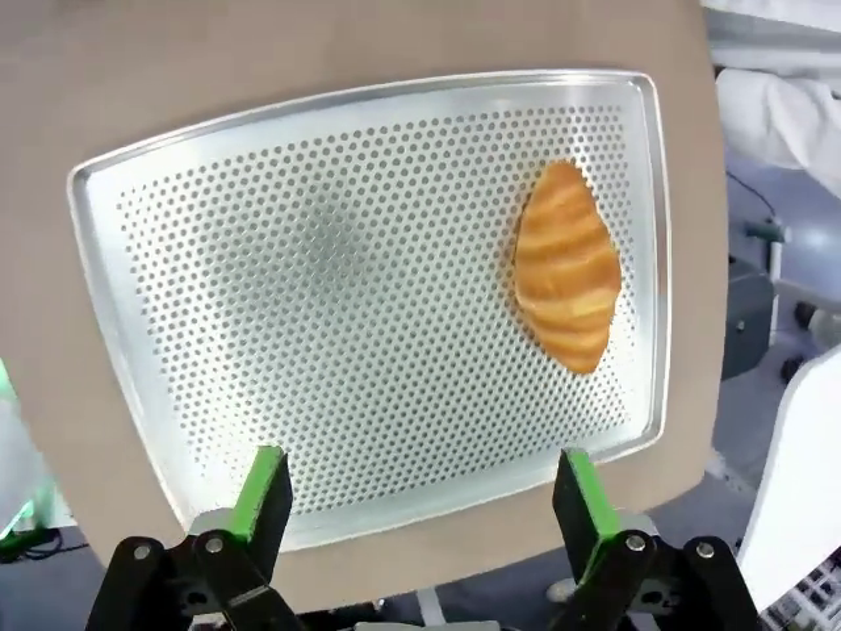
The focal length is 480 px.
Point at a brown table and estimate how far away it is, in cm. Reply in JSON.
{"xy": [264, 54], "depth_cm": 24.8}
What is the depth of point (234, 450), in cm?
31.4
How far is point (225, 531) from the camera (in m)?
0.093
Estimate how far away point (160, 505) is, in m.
0.315
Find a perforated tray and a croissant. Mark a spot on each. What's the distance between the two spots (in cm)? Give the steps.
Perforated tray: at (330, 303), depth ≈ 29.9 cm
Croissant: at (568, 267), depth ≈ 27.9 cm
Offset in the image plane ≈ 14.9 cm
Depth offset = 29.9 − 27.9 = 2.0 cm
Straight-line distance = √(offset in the image plane² + depth offset²) = √(14.9² + 2.0²) = 15.0 cm
